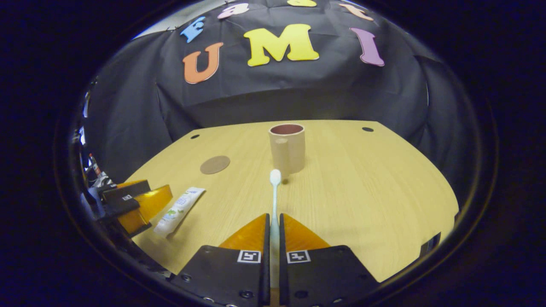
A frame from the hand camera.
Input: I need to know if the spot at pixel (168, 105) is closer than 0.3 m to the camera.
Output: No.
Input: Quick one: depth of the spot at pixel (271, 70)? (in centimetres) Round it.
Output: 54 cm.
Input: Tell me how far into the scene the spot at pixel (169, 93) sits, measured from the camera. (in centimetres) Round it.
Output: 61 cm.
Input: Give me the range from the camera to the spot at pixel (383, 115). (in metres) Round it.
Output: 0.54 m.
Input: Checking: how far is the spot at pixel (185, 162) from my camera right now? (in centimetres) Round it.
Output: 40 cm.
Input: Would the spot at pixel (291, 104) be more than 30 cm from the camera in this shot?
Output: Yes.
